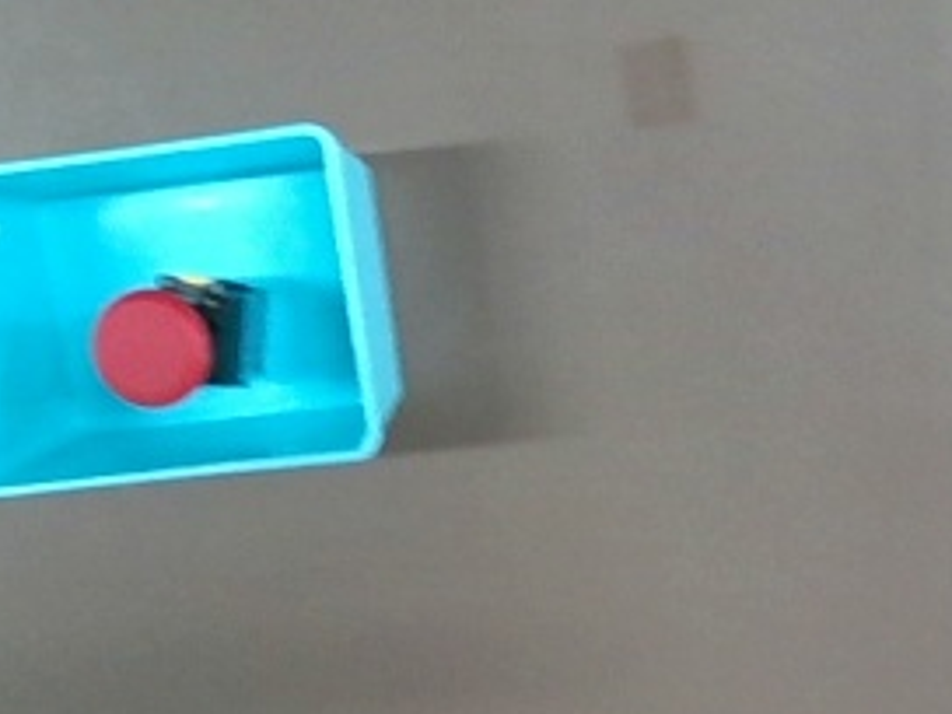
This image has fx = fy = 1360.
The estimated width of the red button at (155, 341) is 0.038 m.
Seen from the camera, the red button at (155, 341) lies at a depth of 0.436 m.
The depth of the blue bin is 0.503 m.
